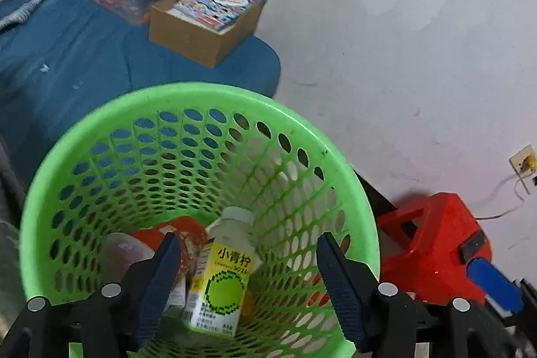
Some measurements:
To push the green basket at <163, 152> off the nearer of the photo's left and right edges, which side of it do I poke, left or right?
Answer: Right
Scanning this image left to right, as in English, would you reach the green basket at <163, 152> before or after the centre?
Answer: Before
